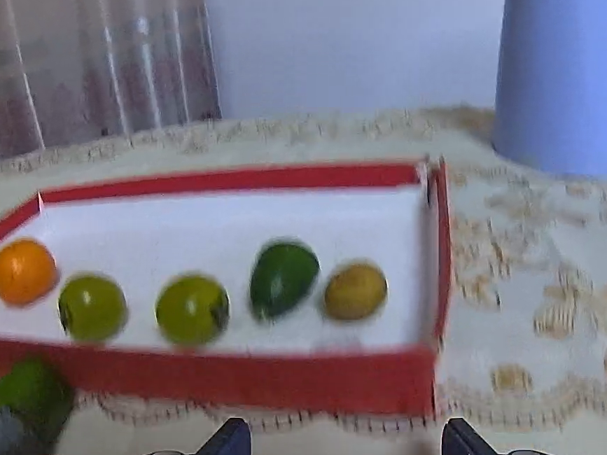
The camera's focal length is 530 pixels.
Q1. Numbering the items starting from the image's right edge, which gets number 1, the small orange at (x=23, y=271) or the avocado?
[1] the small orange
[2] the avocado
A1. [2]

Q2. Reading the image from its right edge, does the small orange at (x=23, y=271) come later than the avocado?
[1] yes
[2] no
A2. [1]

